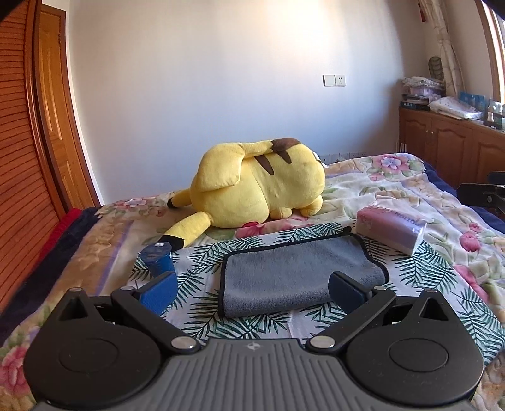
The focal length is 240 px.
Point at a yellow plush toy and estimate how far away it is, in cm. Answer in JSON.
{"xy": [259, 187], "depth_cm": 60.9}
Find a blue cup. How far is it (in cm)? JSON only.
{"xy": [158, 258], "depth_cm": 41.0}
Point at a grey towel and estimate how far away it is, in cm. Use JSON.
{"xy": [300, 272], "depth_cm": 41.1}
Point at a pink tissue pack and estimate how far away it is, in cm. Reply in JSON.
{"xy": [391, 228], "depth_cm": 42.4}
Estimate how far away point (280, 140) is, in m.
0.610
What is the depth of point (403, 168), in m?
0.823
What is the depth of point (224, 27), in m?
1.138
